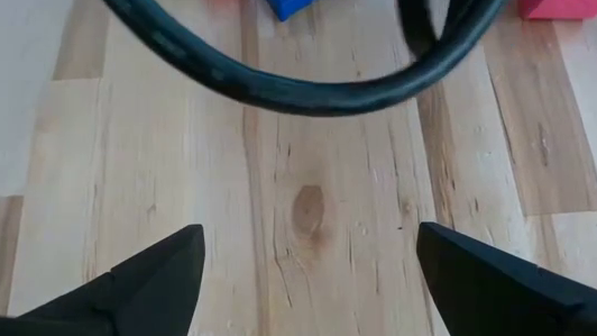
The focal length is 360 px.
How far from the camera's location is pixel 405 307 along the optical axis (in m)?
0.178

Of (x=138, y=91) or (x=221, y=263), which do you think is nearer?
(x=221, y=263)

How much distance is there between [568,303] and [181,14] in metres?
0.237

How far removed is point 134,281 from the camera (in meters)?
0.067

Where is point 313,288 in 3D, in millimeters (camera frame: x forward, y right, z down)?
(180, 7, 60)

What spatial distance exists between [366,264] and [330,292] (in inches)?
0.90

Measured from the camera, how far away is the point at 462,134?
0.669 ft

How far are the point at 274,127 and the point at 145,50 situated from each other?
0.313 ft

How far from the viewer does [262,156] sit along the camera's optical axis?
20.0cm

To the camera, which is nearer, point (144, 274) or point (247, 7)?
point (144, 274)

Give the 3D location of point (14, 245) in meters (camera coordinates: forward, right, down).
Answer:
(0.185, -0.152, 0.041)

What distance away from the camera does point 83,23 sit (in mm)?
225

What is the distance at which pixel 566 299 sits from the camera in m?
0.063

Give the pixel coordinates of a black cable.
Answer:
(301, 97)

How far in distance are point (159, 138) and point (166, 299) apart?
0.144 metres

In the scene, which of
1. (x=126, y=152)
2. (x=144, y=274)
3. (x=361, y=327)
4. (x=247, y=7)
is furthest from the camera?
(x=247, y=7)

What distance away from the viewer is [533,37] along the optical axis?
0.728 ft

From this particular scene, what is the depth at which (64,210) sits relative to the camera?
191 millimetres
